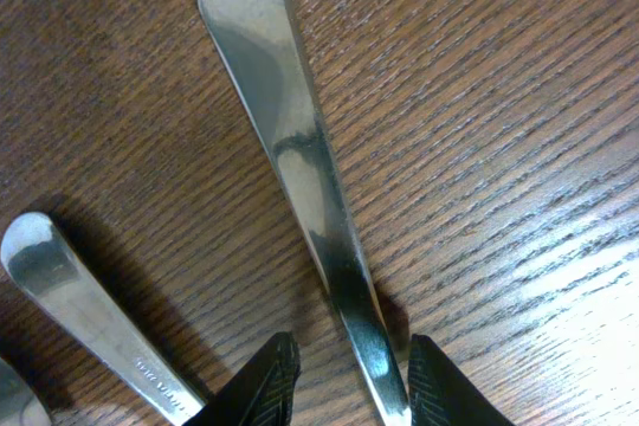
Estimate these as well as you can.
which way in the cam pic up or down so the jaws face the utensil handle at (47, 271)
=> Up
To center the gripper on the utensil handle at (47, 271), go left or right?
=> Left
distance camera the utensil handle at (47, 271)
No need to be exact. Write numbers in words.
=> Ninety-four millimetres
